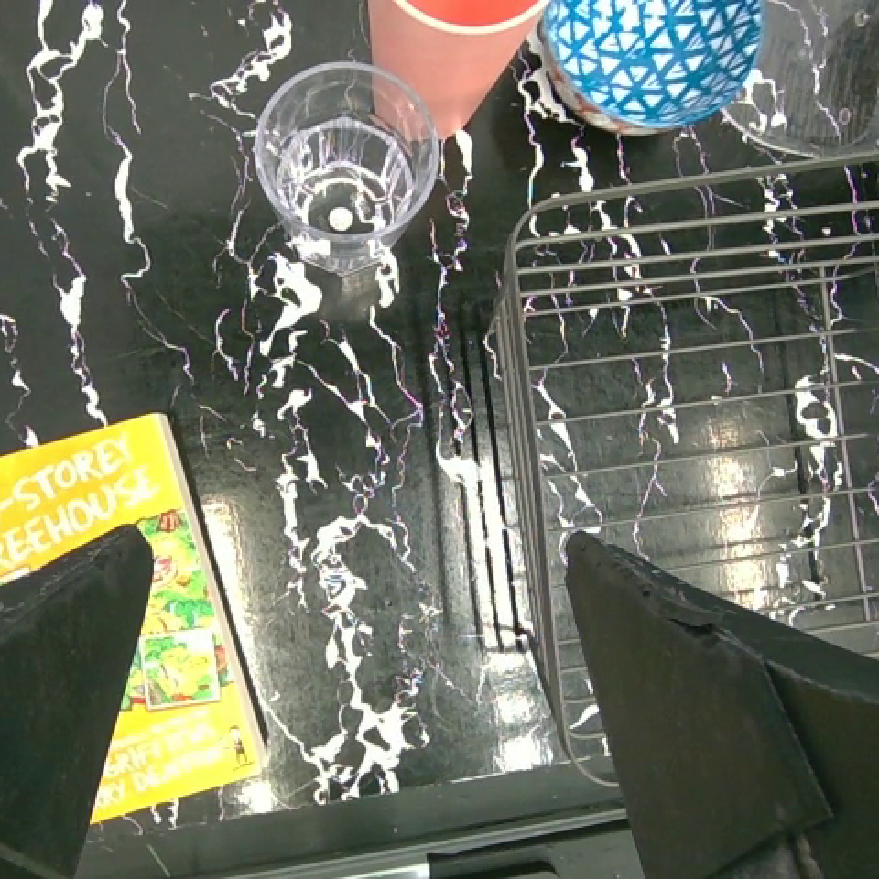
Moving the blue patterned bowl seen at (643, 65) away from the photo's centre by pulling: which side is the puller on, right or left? right
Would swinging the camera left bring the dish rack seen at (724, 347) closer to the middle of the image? no
